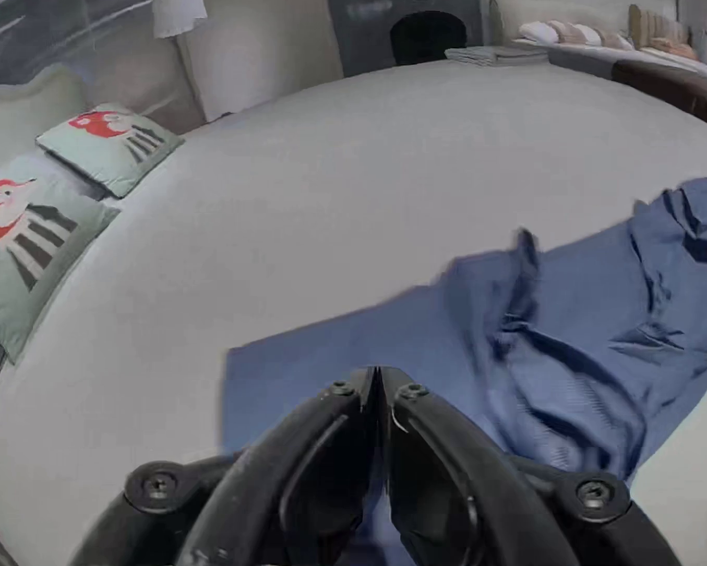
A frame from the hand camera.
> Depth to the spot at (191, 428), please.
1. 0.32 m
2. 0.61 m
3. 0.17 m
3.
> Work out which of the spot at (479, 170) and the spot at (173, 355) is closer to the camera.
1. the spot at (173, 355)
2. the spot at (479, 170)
1.
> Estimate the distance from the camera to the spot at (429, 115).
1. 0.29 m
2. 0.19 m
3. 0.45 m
3.
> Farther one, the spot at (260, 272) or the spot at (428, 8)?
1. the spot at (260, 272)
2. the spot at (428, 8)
2.
